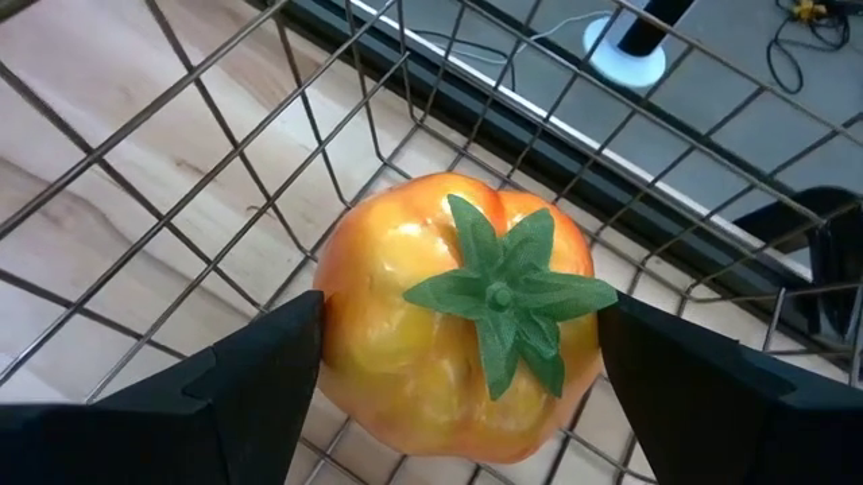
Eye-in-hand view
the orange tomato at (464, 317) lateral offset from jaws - left by 3 millimetres
